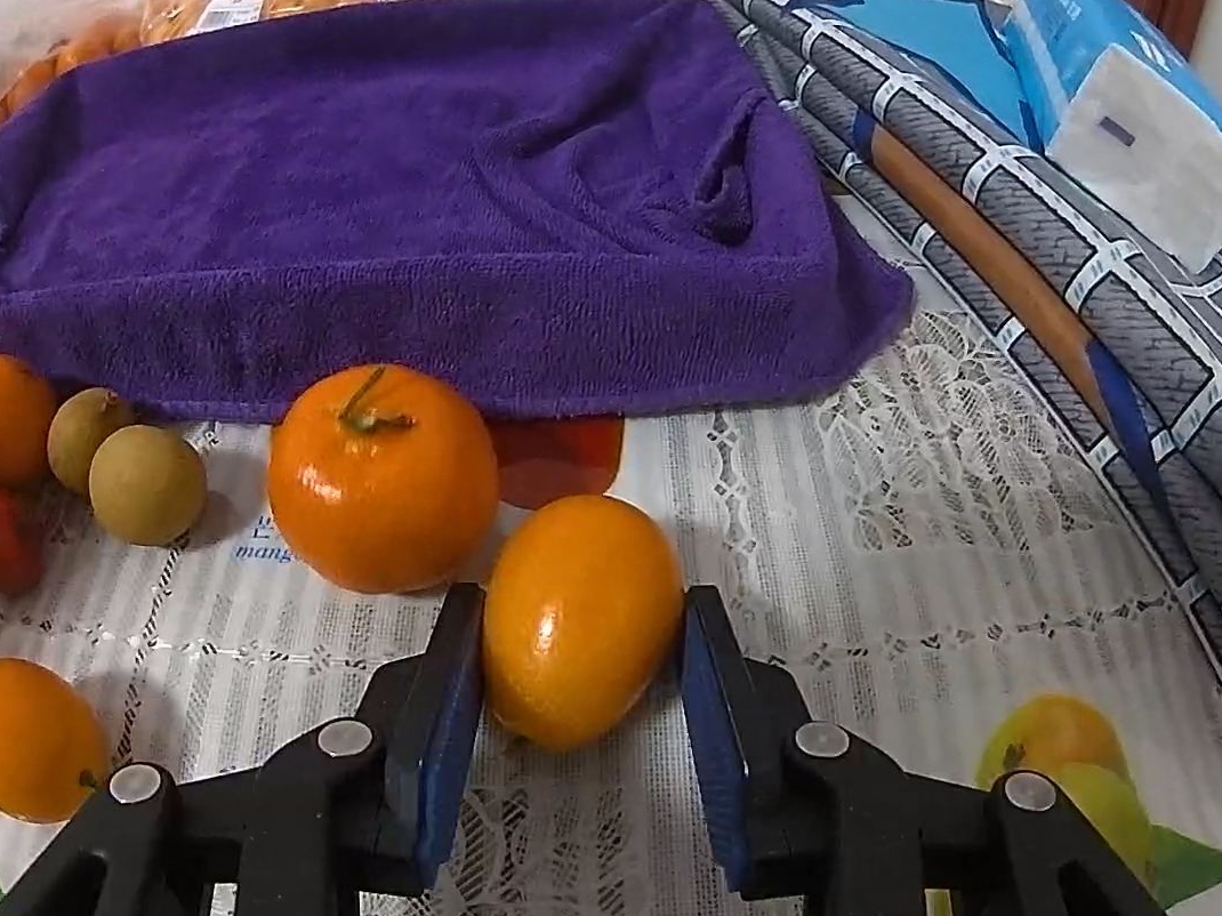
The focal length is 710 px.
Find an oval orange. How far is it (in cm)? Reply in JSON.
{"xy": [583, 610], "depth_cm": 9.8}
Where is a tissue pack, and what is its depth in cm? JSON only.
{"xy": [1141, 121], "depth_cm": 16.7}
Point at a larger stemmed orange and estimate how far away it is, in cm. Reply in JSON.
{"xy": [382, 479], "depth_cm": 11.0}
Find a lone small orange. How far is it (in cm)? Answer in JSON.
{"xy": [23, 734], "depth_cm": 8.3}
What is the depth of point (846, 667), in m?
0.120
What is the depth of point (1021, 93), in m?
0.238
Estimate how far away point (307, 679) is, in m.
0.119
